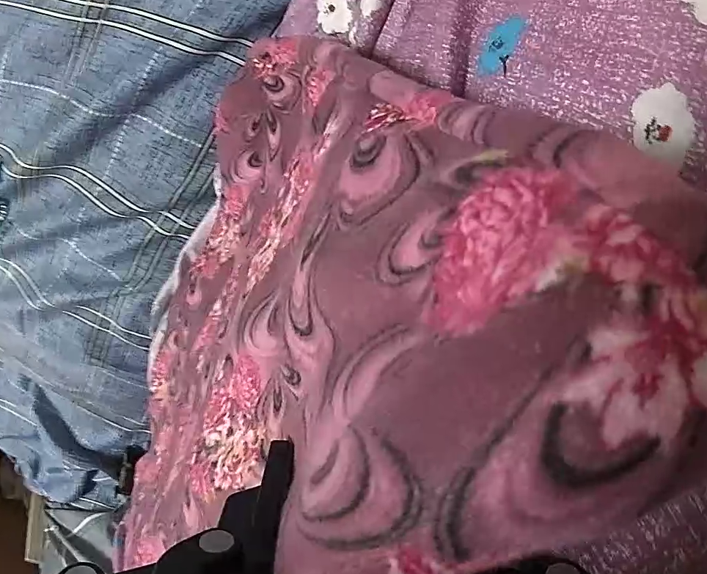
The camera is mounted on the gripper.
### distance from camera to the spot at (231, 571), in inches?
about 2.7 inches

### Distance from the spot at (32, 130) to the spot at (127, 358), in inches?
about 9.9 inches

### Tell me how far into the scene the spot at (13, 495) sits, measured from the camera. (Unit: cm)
about 63.9 centimeters

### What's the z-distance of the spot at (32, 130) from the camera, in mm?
about 304 millimeters

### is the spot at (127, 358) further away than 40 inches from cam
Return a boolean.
false

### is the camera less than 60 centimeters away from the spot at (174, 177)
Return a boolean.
true

